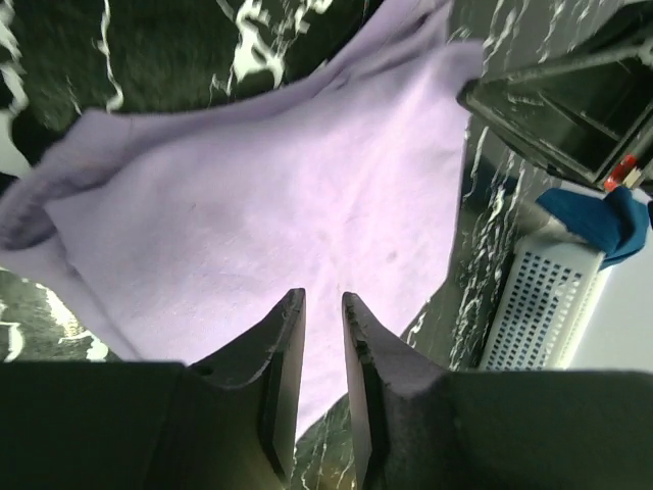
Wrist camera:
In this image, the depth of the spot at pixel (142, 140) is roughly 152 millimeters.
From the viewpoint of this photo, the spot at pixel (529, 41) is 368 millimeters away.
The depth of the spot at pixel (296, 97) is 197 millimeters.
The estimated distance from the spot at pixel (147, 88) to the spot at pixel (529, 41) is 362 millimeters.
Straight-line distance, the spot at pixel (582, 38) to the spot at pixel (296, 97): 454 millimeters.
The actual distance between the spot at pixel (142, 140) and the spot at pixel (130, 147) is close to 5 millimeters.
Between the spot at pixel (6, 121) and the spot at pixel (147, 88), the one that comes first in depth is the spot at pixel (6, 121).
